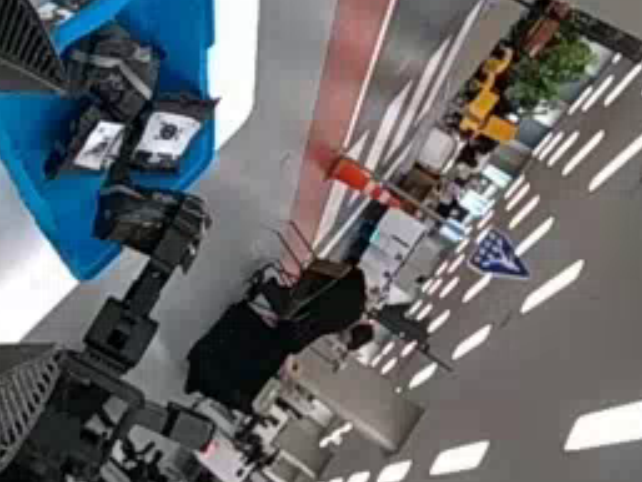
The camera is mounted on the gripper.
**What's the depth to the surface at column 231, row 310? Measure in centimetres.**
The depth is 484.2 centimetres.

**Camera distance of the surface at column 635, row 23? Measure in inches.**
That's 88.1 inches.

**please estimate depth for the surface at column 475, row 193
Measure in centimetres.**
Maybe 976.9 centimetres.

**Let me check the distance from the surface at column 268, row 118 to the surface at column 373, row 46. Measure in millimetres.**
About 1323 millimetres, straight-line.

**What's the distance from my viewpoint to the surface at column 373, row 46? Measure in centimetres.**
About 401.5 centimetres.

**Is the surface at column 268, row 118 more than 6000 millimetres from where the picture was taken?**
no

